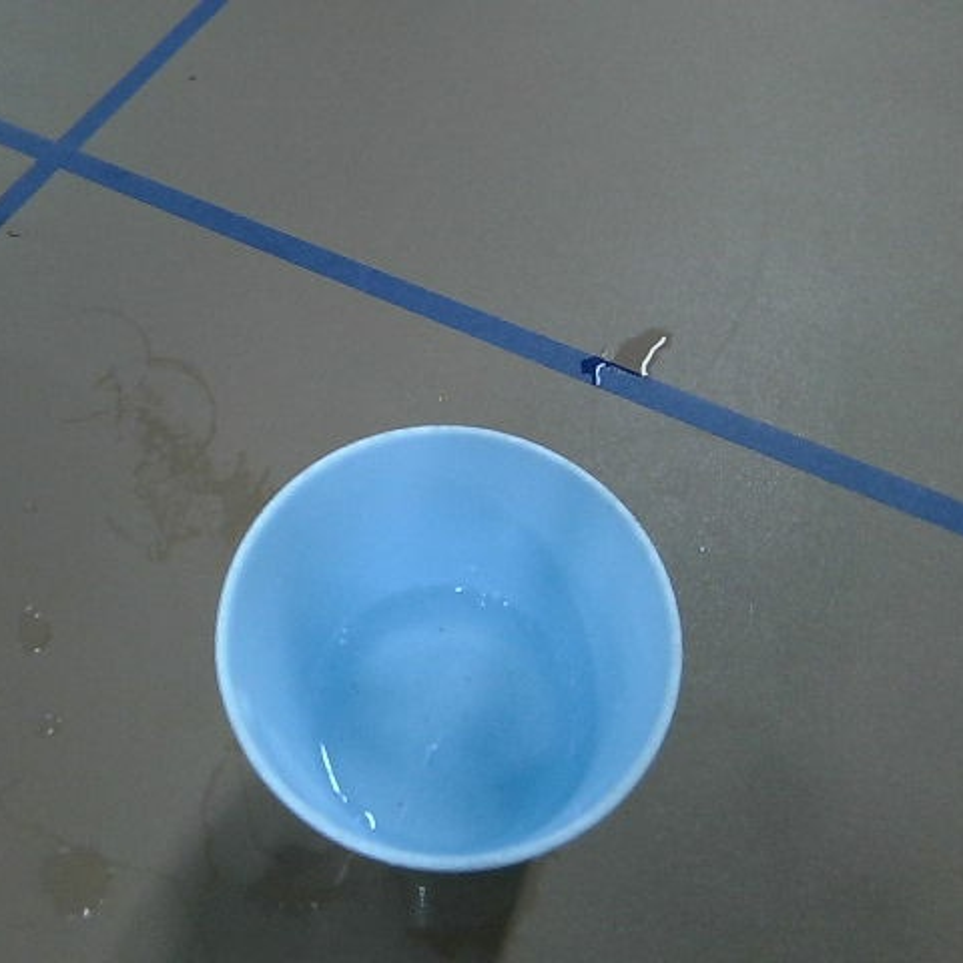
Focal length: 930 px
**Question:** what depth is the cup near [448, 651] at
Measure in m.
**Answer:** 0.229m

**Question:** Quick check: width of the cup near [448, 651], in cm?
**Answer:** 7.7cm

